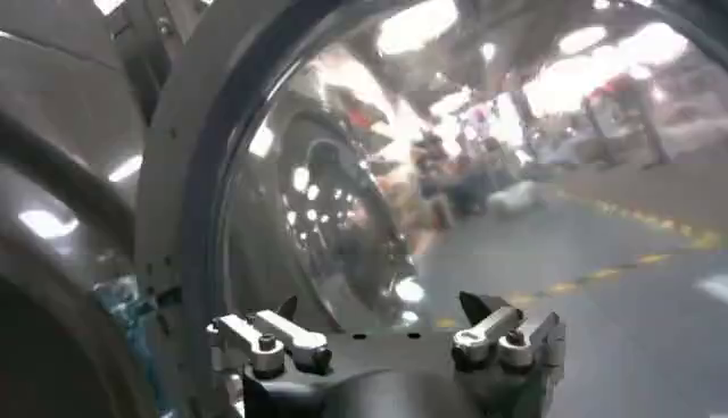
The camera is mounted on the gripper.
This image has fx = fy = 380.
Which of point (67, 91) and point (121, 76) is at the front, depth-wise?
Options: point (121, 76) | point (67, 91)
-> point (67, 91)
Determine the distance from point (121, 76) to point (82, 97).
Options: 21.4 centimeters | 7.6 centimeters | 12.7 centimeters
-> 7.6 centimeters
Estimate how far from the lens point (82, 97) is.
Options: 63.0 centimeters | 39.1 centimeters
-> 39.1 centimeters
